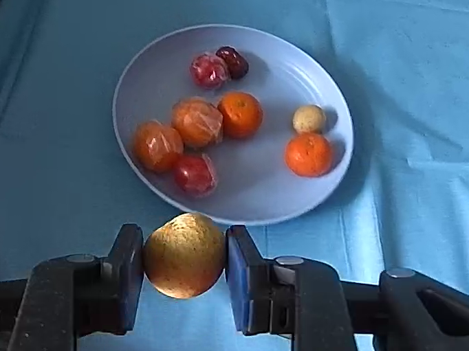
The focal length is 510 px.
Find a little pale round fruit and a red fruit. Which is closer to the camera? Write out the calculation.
Little pale round fruit: pixel (184, 251), depth ≈ 13.2 cm
Red fruit: pixel (195, 176), depth ≈ 36.3 cm
Compare the depths: 13.2 < 36.3
Closer to the camera: little pale round fruit
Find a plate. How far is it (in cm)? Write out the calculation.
Position in the image: (256, 189)
Edge pixels: (116, 85), (349, 163)
Span in pixels = √((349 - 116)² + (163 - 85)²) = 246 px
Real span ≈ 19.4 cm
Distance = focal length · real span / span in pixels = 510 · 19.4 / 246 = 40.2 cm
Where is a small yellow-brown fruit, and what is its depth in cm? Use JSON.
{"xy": [310, 117], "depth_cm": 40.8}
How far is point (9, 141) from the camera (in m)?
0.375
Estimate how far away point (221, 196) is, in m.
0.373
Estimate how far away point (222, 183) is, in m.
0.380
